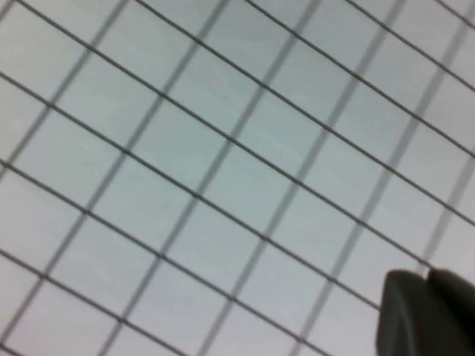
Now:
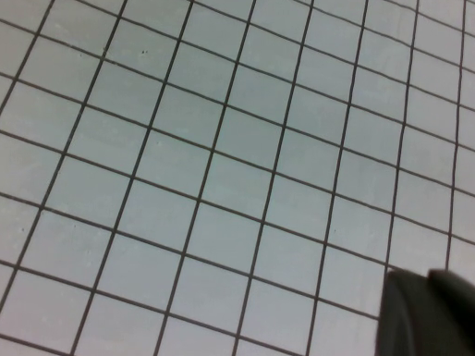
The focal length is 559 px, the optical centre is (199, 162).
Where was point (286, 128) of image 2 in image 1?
[417, 120]
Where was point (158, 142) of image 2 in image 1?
[268, 105]
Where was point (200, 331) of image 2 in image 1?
[266, 329]
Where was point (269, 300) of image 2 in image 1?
[347, 313]
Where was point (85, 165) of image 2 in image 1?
[182, 114]
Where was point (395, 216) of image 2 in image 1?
out of view
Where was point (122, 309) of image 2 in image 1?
[188, 285]
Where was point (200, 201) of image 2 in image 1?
[298, 183]
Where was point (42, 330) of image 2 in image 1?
[100, 288]
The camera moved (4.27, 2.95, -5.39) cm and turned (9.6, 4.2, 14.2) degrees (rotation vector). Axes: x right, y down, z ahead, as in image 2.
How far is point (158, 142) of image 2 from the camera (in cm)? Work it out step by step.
Same point in image 1: (268, 105)
Lens distortion: small
With the camera's turn undone = (268, 105) rotated by (-9.6, -4.2, -14.2) degrees = (222, 188)
Shift in x = 222 - 158 = 64 px
Pixels from centre = 222 - 199 = 23 px
Depth = (focal length × move right - pixels from centre × move ahead) / shift = (559 × 4.27 - 23 × (-5.39)) / 64 = (2386.93 - (-123.97)) / 64 = 2510.9 / 64 = 39.2 cm
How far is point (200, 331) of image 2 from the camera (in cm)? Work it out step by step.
Same point in image 1: (266, 329)
Lens distortion: small
With the camera's turn undone = (266, 329) rotated by (-9.6, -4.2, -14.2) degrees = (281, 416)
Shift in y = 416 - 331 = 85 px
Pixels from centre = 416 - 162 = 254 px
Depth = (focal length × move down - pixels from centre × move ahead) / shift = (559 × 2.95 - 254 × (-5.39)) / 85 = (1649.05 - (-1369.06)) / 85 = 3018.11 / 85 = 35.5 cm
